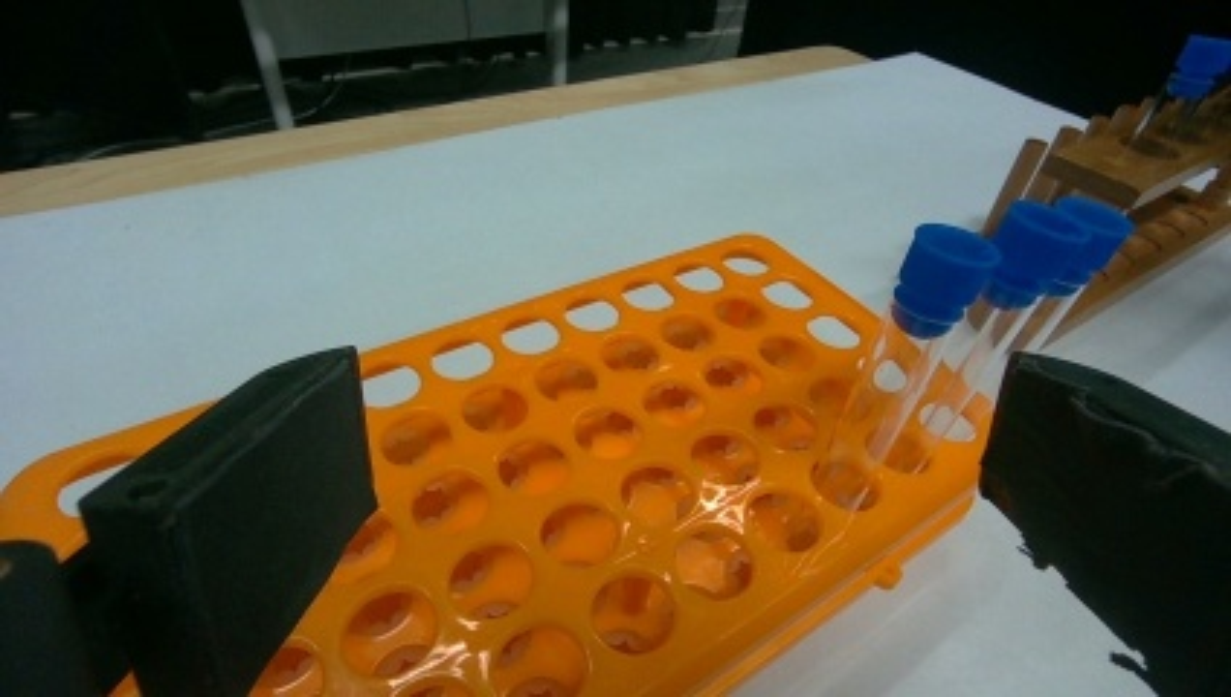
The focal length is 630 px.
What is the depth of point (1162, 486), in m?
0.061
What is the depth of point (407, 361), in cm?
18.4
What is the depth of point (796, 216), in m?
0.361
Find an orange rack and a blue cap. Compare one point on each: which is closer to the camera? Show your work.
Orange rack: at (605, 547), depth ≈ 14.9 cm
Blue cap: at (950, 259), depth ≈ 11.9 cm
Comparison: 11.9 < 14.9
Answer: blue cap
